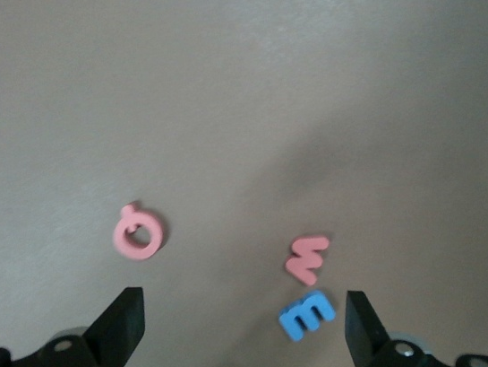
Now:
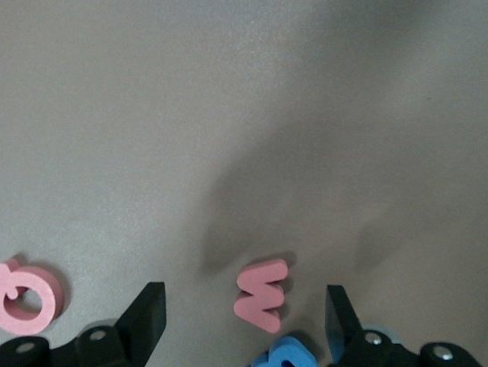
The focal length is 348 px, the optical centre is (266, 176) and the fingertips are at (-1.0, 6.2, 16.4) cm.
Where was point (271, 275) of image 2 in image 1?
[317, 245]
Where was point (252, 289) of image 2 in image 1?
[301, 252]
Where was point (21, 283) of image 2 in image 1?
[140, 222]
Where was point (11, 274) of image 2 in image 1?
[134, 213]
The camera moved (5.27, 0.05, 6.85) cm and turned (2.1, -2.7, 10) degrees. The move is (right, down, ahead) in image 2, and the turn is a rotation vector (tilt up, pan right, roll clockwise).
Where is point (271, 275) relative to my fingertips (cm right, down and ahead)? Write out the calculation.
Match in image 1: (317, 245)
Lens distortion: small
Without the rotation = (317, 245) rotated by (-2.1, 2.7, -10) degrees = (347, 247)
Shift in x = 347 - 271 = 76 px
Pixels from centre = 347 - 266 = 81 px
Depth = (focal length * move right - pixels from centre * move ahead) / shift = (348 * 5.27 - 81 * 6.85) / 76 = (1833.96 - 554.85) / 76 = 1279.11 / 76 = 16.8 cm
Right of the camera = (x - centre x) * depth / focal length = (271 - 266) * 16.8 / 348 = 0.2 cm
Down from the camera = (y - centre y) * depth / focal length = (275 - 176) * 16.8 / 348 = 4.8 cm
From the fingertips = (right, down, depth) - fingertips = (0.2, 4.8, 16.8) - (-1.0, 6.2, 16.4) = (1.2, -1.4, 0.4) cm
Is that point where the fingertips would close? maybe
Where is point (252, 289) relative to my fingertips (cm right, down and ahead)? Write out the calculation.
Match in image 1: (301, 252)
Lens distortion: small
Without the rotation = (301, 252) rotated by (-2.1, 2.7, -10) degrees = (332, 257)
Shift in x = 332 - 252 = 80 px
Pixels from centre = 332 - 266 = 66 px
Depth = (focal length * move right - pixels from centre * move ahead) / shift = (348 * 5.27 - 66 * 6.85) / 80 = (1833.96 - 452.1) / 80 = 1381.86 / 80 = 17.3 cm
Right of the camera = (x - centre x) * depth / focal length = (252 - 266) * 17.3 / 348 = -0.7 cm
Down from the camera = (y - centre y) * depth / focal length = (289 - 176) * 17.3 / 348 = 5.6 cm
From the fingertips = (right, down, depth) - fingertips = (-0.7, 5.6, 17.3) - (-1.0, 6.2, 16.4) = (0.3, -0.6, 0.9) cm
Is that point where the fingertips would close? maybe
